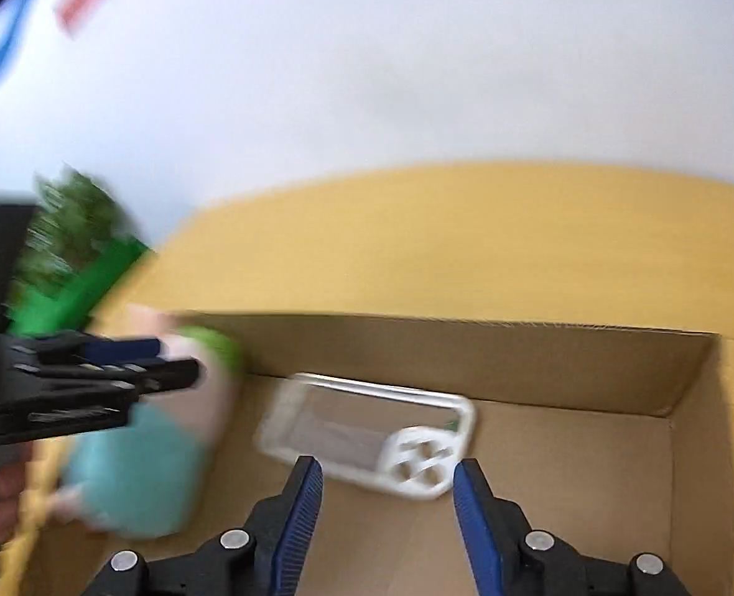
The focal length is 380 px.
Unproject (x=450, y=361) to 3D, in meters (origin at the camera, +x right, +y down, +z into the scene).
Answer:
(0.053, 0.039, 0.235)

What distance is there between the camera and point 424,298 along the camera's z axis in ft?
1.225

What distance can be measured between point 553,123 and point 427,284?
1.344 ft

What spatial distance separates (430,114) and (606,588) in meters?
0.684

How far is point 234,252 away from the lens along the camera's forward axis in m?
0.619

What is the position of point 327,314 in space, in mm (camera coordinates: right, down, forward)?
(-25, 10, 247)

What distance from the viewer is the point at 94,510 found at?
0.188 m

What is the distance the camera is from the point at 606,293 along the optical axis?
307 mm

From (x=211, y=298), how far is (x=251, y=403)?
25.0 cm

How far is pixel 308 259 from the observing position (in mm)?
506

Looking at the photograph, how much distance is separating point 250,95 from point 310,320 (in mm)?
639

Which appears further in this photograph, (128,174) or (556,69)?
(128,174)

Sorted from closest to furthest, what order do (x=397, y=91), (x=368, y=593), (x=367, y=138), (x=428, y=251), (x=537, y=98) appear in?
(x=368, y=593) → (x=428, y=251) → (x=537, y=98) → (x=397, y=91) → (x=367, y=138)

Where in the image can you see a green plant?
(73,246)

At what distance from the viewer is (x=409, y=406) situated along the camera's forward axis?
10.22 inches

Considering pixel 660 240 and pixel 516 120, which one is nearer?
pixel 660 240

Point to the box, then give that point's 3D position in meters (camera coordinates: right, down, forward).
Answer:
[571, 358], at (0.117, 0.031, 0.195)

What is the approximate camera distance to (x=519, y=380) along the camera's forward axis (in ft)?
0.733

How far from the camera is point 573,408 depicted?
22.2 cm
